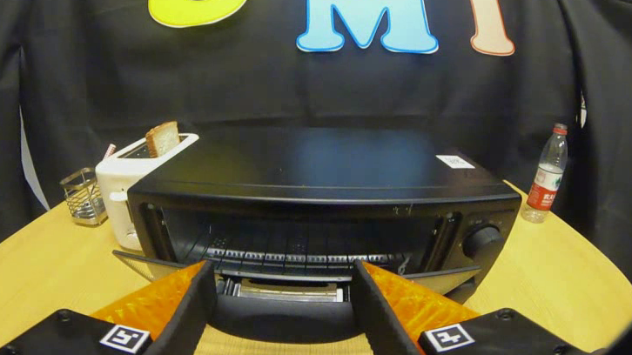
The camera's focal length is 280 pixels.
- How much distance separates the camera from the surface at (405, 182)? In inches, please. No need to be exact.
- around 8 inches
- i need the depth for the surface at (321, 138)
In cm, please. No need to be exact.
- around 33 centimetres
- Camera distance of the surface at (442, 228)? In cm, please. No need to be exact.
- around 20 centimetres
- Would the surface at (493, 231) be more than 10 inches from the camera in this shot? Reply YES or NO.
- NO
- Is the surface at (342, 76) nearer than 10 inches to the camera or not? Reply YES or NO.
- NO
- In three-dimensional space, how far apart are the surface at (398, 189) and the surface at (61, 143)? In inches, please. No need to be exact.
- around 32 inches
